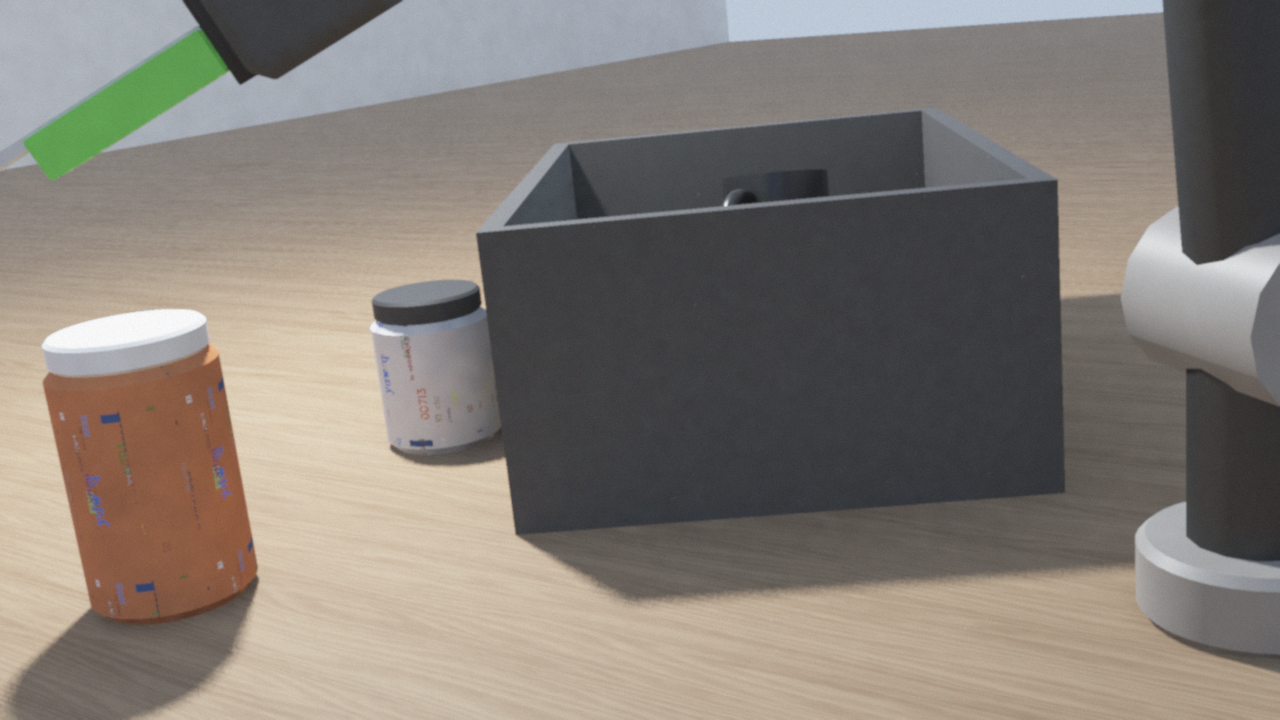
Does the surface at <537, 275> lie beyond 50 in of the camera?
(a) No (b) Yes
a
Camera-wise, the surface at <1265, 716> or the jar near <435, 366>, which is closer?
(a) the surface at <1265, 716> (b) the jar near <435, 366>
a
What distance separates the surface at <79, 513> from the jar near <435, 366>?
(a) 10.5 in (b) 6.0 in
a
Estimate how far from the lens the surface at <1165, 547> is.
(a) 13.6 in (b) 23.8 in
b
Tell me which of the surface at <79, 513> and the surface at <246, 231> is more distant from the lens.
(a) the surface at <79, 513> (b) the surface at <246, 231>
b
